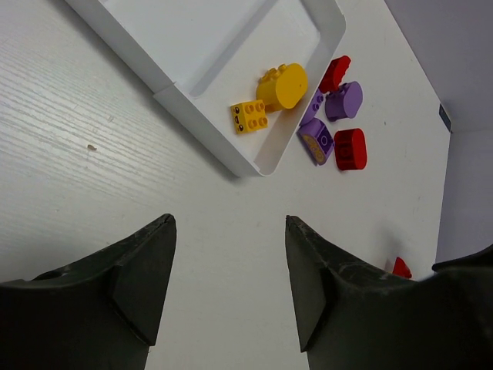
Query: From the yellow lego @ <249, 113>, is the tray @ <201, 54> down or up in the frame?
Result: Up.
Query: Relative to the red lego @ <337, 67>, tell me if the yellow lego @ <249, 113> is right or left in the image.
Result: Left.
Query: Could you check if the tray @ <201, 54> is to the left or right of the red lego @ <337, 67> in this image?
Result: Left.
